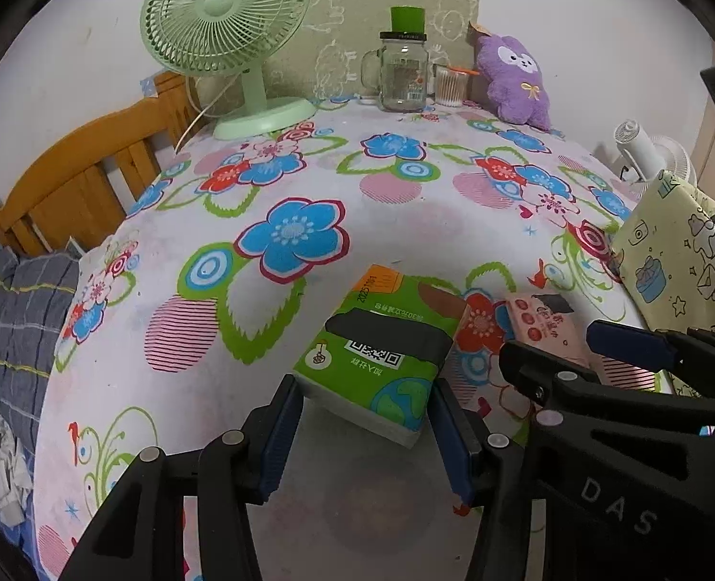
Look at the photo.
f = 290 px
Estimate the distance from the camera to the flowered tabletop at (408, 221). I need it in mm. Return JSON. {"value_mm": 211}
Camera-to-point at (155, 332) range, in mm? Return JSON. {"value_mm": 155}
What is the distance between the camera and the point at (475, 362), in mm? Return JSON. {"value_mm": 138}
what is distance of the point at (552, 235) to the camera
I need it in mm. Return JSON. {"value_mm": 202}
